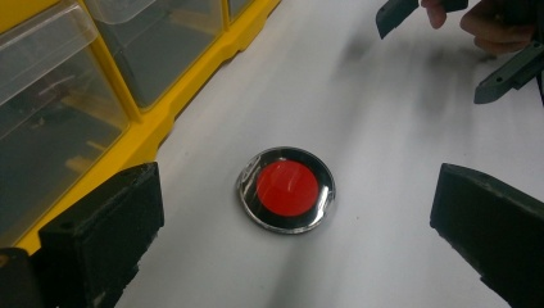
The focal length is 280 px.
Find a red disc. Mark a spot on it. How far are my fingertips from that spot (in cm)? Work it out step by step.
Where the fingertips would meet: at (297, 170), depth ≈ 11.2 cm
Red disc: at (288, 189), depth ≈ 17.8 cm
Ahead = object depth − fingertip depth = 17.8 − 11.2 = 6.6 cm
Right of the fingertips ≈ 0.0 cm
Down from the fingertips ≈ 1.6 cm
Total distance = √(ahead² + right² + down²) = √(6.6² + 0.0² + 1.6²) = 6.8 cm
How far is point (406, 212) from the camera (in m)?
0.180
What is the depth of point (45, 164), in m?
0.135
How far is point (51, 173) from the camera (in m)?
0.140
